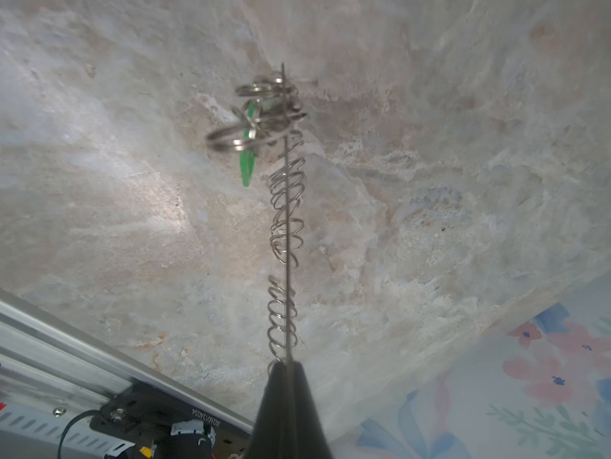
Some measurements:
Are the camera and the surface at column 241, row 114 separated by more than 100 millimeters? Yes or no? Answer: yes
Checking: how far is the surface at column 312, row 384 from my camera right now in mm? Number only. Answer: 339
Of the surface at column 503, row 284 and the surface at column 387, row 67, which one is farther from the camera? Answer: surface at column 503, row 284
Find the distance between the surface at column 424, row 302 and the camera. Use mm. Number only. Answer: 324
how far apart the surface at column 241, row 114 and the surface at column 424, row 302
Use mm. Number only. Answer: 289
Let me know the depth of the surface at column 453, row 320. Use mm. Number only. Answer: 363
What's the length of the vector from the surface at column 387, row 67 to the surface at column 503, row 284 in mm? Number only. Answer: 319
